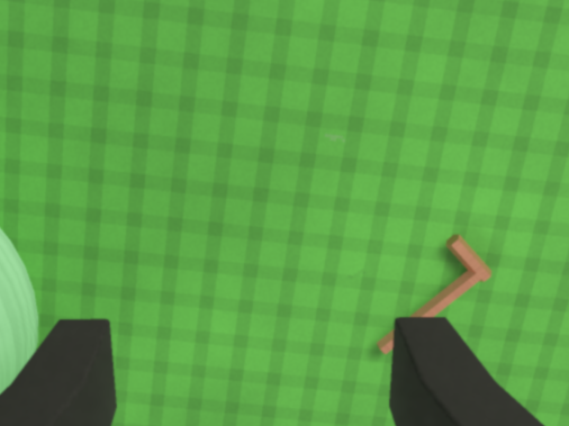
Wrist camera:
* **camera proximity the surface at x=515, y=290 vs the surface at x=99, y=55:** The surface at x=99, y=55.
* **camera-to-surface at x=33, y=92 distance:** 15.9 centimetres.
* **the hex key at x=453, y=289 camera depth:** 17.9 centimetres.
* **the hex key at x=453, y=289–the surface at x=33, y=92 distance:** 11.5 centimetres.
